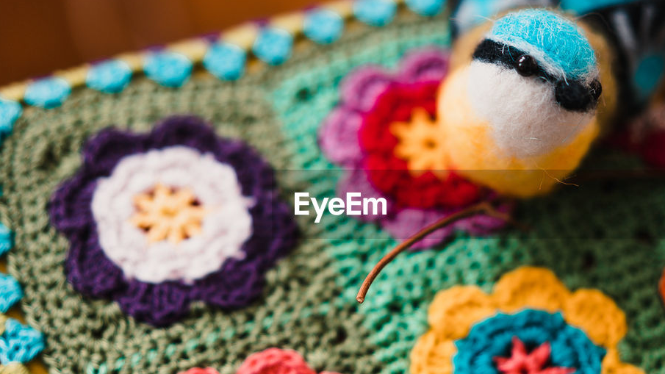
Is the purple crochet scallop @ x=184, y=248 more than 4.1 centimeters wide, edge to edge? (yes/no)
=> yes
how far is it the purple crochet scallop @ x=184, y=248 to the thin brown twig @ x=503, y=216
=> 8.5 centimeters
How far away does the thin brown twig @ x=503, y=216 sit from the point where this was shot?
=> 24.8 centimeters
